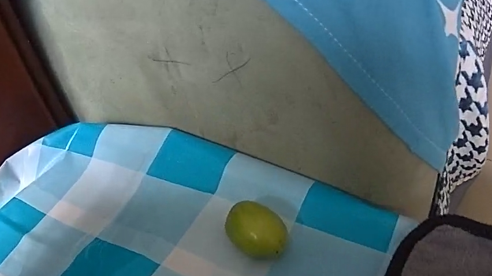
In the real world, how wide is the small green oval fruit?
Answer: 1.4 in
